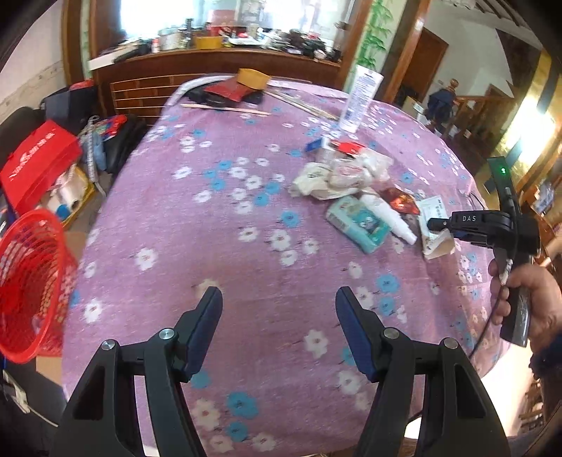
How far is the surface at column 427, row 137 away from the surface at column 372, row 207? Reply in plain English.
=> ~59.1 cm
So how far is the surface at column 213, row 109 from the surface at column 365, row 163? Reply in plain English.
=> About 33.8 cm.
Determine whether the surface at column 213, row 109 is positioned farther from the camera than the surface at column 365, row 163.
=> Yes
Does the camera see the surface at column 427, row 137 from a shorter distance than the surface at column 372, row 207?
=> No
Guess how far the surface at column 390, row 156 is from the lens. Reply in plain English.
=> Its depth is about 41.7 cm.
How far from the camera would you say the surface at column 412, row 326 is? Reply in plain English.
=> Maybe 20.1 cm.
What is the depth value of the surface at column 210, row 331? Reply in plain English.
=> It's roughly 9.3 cm from the lens.
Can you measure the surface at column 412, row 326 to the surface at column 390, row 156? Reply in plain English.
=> ~36.6 cm
